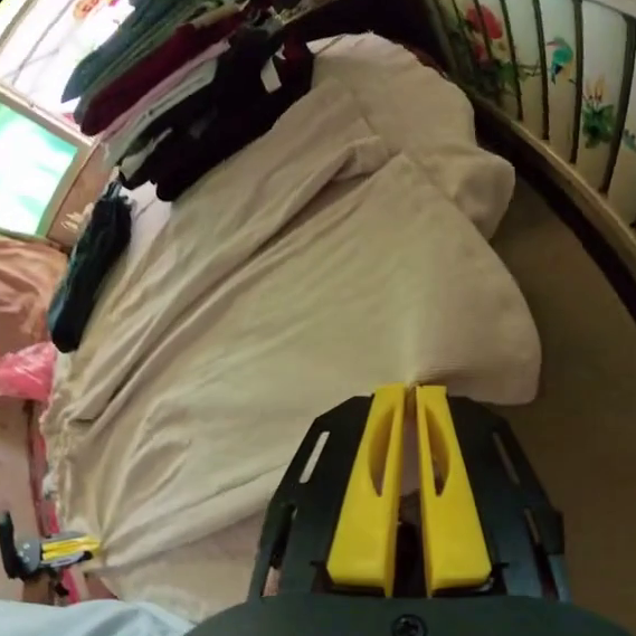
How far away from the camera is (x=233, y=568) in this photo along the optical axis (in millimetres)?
282

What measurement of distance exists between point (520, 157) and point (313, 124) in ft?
3.456

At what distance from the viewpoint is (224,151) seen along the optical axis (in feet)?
1.929

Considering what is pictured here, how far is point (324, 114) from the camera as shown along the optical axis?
46.7 centimetres

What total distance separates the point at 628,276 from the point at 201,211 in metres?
1.174

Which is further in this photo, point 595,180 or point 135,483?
point 595,180

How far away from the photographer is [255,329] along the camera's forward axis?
0.344 metres

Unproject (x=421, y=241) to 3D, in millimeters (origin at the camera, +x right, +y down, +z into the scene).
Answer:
(87, -69, 262)

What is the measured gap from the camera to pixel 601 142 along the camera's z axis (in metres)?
0.500

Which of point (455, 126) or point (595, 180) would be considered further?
point (595, 180)

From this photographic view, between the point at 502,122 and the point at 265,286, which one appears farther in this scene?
the point at 502,122

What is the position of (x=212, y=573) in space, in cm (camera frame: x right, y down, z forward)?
(-15.4, 29.6, 29.7)

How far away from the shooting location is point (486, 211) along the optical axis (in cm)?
27.3

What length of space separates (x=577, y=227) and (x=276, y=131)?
41.81 inches

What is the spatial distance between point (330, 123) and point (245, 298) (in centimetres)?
29.8

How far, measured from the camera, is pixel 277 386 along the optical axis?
0.298 metres

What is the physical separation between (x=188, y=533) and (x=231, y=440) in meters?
0.148

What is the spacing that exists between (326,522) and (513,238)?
1.305m

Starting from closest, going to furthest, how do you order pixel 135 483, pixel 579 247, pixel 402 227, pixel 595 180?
pixel 402 227 < pixel 135 483 < pixel 595 180 < pixel 579 247

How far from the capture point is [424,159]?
11.93 inches

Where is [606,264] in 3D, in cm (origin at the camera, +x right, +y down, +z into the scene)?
(96.8, -25.4, 78.0)

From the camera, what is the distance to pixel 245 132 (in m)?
0.554

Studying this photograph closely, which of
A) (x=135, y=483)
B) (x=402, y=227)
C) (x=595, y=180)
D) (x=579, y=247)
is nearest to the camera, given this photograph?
(x=402, y=227)
